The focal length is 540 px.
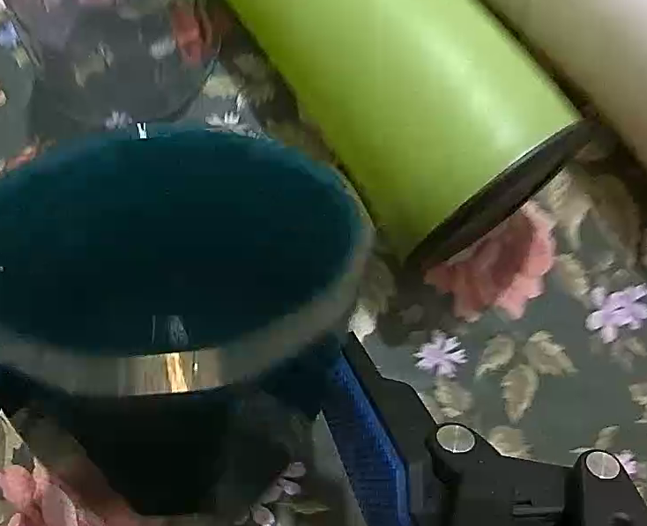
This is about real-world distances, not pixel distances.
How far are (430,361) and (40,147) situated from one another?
0.16m

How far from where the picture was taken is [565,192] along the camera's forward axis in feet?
0.62

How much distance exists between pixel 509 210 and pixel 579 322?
0.05m

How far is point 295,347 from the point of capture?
71 millimetres

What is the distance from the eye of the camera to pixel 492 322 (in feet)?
0.58

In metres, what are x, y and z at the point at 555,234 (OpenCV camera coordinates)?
(0.086, -0.007, 0.185)

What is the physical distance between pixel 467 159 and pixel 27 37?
13.8 centimetres

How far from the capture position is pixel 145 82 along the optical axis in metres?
0.17

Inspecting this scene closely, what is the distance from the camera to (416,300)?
0.578ft

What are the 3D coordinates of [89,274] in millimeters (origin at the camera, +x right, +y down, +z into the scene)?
(-49, 3, 108)

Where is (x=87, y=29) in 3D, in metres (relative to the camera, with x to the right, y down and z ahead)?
(-0.069, -0.071, 0.142)

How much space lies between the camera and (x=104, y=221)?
105mm

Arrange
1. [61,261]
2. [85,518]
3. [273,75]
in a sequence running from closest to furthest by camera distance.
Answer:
1. [61,261]
2. [85,518]
3. [273,75]

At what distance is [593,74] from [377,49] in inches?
3.44

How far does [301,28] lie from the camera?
0.494 ft

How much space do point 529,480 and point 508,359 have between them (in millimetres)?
94

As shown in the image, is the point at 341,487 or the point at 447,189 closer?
the point at 447,189

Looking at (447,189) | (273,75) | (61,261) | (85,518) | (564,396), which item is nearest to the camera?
(61,261)

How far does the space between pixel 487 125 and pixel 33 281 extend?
0.351 ft

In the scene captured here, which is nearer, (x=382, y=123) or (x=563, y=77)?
(x=382, y=123)

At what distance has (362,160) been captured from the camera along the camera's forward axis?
0.15 m

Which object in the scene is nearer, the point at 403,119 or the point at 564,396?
the point at 403,119

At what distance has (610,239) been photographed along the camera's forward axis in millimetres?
186
